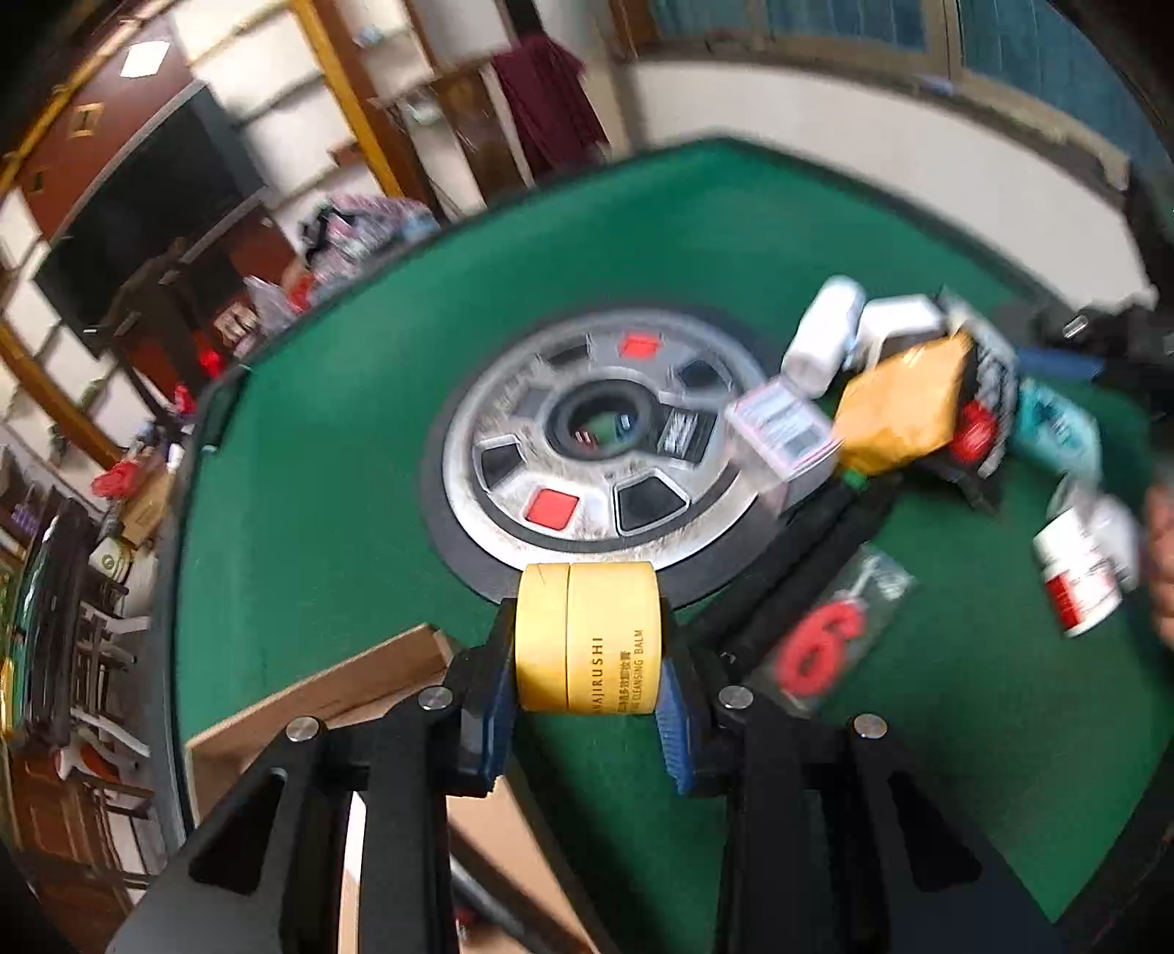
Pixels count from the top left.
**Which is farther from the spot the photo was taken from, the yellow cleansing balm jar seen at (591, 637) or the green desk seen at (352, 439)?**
I'd go with the green desk.

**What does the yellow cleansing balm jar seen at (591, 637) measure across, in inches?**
Maybe 1.3 in.

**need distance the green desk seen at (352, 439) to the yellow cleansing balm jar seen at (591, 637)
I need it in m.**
Roughly 0.278 m.

